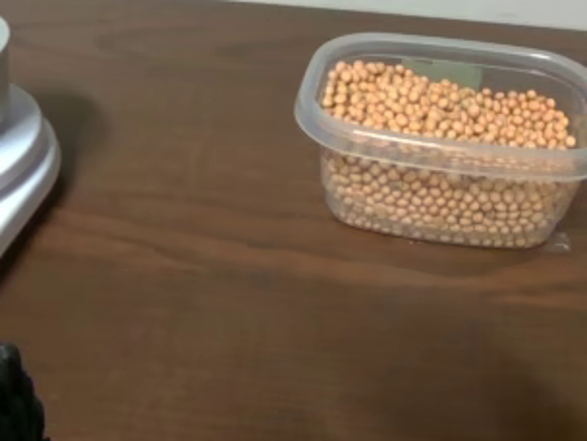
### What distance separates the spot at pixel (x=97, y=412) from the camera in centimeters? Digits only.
26.2

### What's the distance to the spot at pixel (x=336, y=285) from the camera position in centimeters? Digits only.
31.5

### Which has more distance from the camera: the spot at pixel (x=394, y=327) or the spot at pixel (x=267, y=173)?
spot at pixel (x=267, y=173)

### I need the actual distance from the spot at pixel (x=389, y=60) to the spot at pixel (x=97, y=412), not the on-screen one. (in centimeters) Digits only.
24.2

